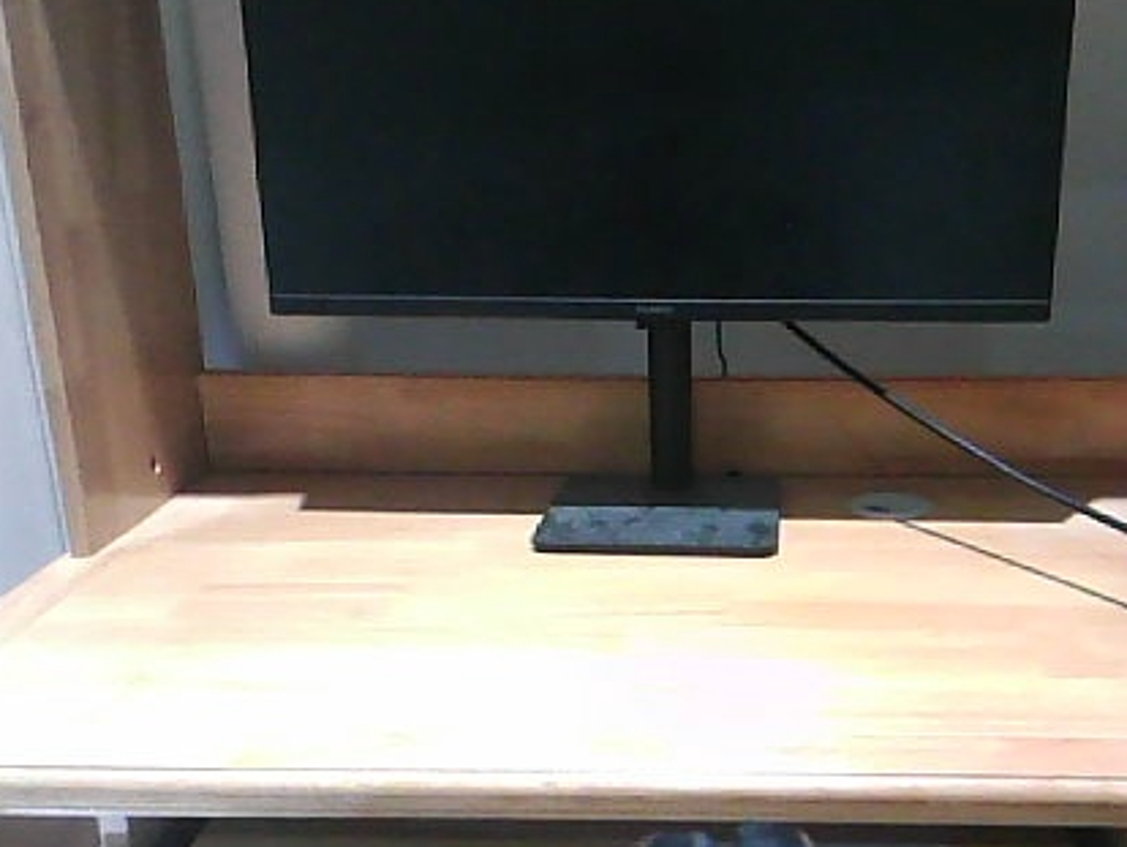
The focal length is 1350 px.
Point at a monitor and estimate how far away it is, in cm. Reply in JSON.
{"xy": [660, 148], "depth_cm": 89.7}
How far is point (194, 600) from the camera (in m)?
0.835
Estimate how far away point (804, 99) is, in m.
0.886
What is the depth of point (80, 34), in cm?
87.9
